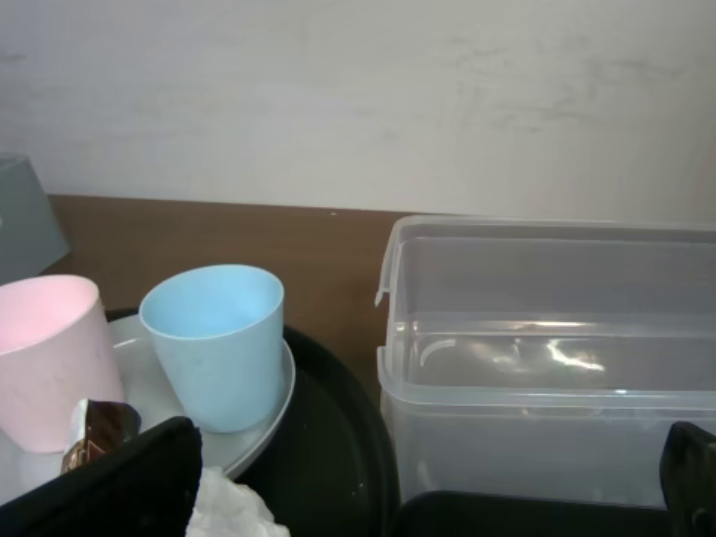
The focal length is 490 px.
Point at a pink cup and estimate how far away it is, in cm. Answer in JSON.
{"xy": [36, 364], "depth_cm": 24.0}
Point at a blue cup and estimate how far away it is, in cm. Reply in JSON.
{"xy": [212, 311], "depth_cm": 29.9}
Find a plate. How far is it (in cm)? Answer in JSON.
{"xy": [0, 472], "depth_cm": 26.1}
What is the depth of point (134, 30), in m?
0.54
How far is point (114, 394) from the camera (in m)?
0.28
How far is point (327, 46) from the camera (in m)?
0.54
